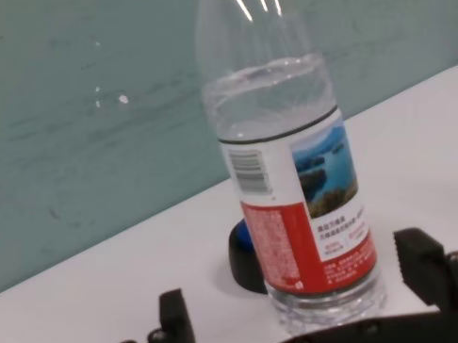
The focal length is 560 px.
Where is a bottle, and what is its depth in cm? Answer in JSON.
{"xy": [274, 116], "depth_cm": 27.2}
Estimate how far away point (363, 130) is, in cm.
62.8
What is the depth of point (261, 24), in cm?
27.0
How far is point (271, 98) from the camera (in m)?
0.270
